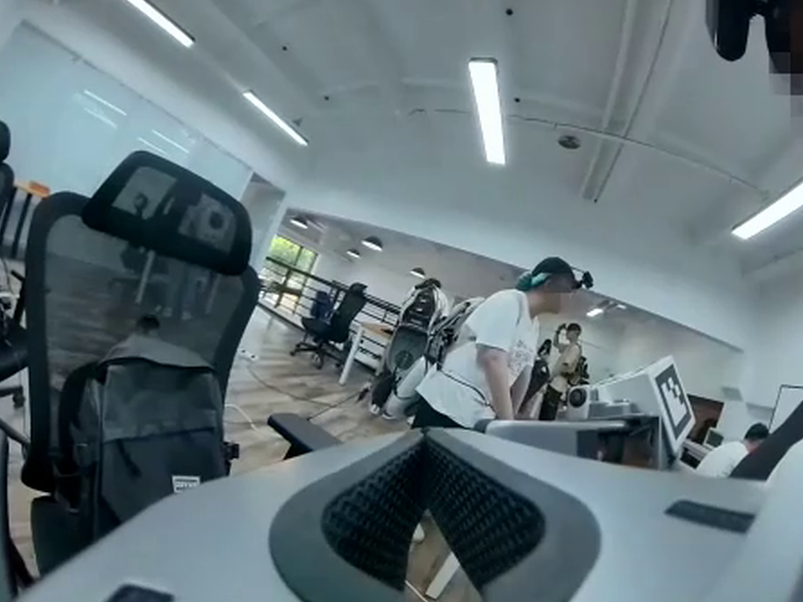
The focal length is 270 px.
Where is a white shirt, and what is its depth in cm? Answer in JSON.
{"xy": [457, 390], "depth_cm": 110.1}
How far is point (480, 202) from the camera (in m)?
3.779
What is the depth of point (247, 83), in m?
3.131
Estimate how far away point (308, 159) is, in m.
4.838
